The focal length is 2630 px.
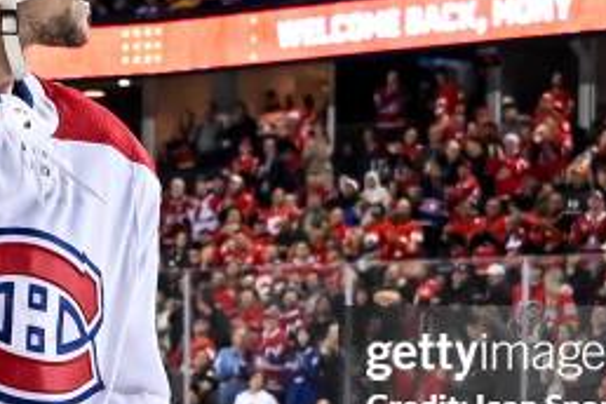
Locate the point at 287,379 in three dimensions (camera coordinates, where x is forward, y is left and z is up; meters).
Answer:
(15.80, 0.09, -1.06)

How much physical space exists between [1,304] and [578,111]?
22.3 metres

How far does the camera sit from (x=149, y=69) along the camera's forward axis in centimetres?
2570

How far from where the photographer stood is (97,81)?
91.8 feet

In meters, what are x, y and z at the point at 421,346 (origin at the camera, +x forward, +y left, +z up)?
(14.87, -0.67, -0.81)

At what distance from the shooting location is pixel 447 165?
69.0 ft

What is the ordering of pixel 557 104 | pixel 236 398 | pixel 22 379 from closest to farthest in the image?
pixel 22 379 → pixel 236 398 → pixel 557 104

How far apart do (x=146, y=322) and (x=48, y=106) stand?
26cm

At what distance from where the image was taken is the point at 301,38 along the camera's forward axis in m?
24.6

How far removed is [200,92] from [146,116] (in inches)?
25.7

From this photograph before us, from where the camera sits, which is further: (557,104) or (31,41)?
(557,104)

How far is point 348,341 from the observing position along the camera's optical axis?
601 inches

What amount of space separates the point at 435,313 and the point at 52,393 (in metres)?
12.3

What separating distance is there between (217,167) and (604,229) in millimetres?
6891

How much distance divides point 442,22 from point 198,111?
590 centimetres

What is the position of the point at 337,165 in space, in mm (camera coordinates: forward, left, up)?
(23199, -299, 320)

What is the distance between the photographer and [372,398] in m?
15.3

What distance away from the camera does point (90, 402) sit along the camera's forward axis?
101 inches

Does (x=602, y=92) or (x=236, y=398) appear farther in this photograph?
(x=602, y=92)

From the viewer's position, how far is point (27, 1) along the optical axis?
2587 millimetres

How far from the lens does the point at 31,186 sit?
2514mm

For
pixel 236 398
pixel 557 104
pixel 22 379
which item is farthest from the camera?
pixel 557 104
